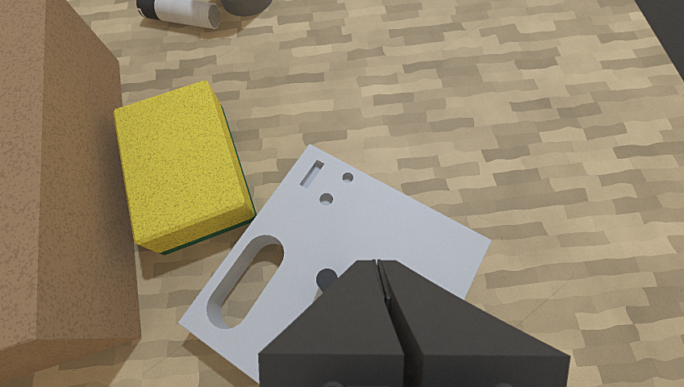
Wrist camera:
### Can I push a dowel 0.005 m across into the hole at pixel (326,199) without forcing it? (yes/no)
yes

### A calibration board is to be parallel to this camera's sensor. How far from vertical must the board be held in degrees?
approx. 68°

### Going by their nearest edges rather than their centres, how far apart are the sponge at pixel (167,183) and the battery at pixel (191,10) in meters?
approx. 0.082 m

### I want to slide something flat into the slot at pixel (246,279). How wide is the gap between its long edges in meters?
approx. 0.025 m

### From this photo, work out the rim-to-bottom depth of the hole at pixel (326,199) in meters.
approx. 0.006 m

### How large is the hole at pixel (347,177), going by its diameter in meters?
approx. 0.007 m

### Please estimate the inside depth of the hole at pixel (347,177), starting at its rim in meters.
approx. 0.006 m

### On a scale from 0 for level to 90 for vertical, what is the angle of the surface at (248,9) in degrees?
approx. 90°

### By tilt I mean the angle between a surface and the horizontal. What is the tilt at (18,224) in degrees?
approx. 0°

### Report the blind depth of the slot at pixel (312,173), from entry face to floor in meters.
approx. 0.006 m

